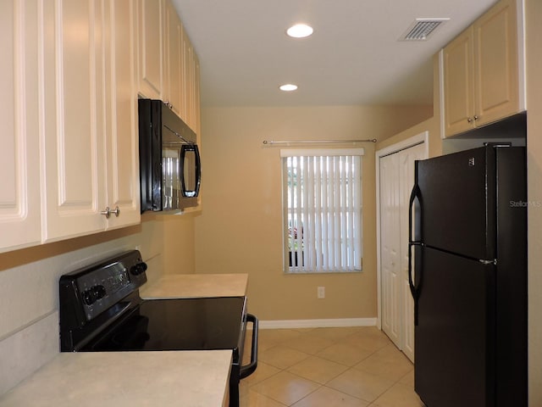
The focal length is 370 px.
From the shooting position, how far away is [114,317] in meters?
1.41

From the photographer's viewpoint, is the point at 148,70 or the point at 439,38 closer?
the point at 148,70

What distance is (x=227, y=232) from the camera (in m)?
3.87

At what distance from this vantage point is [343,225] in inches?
152

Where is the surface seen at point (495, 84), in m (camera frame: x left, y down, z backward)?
(-1.14, -0.60, -1.86)

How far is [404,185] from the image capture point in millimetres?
3061

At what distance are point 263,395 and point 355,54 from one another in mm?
2394

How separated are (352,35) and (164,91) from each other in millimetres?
1186

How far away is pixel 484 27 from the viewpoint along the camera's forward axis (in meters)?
1.92

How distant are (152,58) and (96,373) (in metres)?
1.08

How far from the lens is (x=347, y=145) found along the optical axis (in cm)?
387

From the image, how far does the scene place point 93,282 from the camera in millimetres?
1276

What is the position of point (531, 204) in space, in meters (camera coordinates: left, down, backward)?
(-1.16, 0.01, -1.63)

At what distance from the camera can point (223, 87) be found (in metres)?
3.13

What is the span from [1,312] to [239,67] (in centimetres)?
218

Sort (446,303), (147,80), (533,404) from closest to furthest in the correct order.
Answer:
(147,80)
(533,404)
(446,303)

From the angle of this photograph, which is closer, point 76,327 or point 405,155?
point 76,327

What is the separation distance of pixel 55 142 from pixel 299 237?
3.26m

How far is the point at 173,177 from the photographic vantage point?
143cm

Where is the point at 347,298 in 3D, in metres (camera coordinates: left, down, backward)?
(-0.82, 1.02, -3.93)

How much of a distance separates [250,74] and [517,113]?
1786 mm

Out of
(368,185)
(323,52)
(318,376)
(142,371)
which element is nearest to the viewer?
(142,371)

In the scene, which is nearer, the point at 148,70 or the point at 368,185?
the point at 148,70
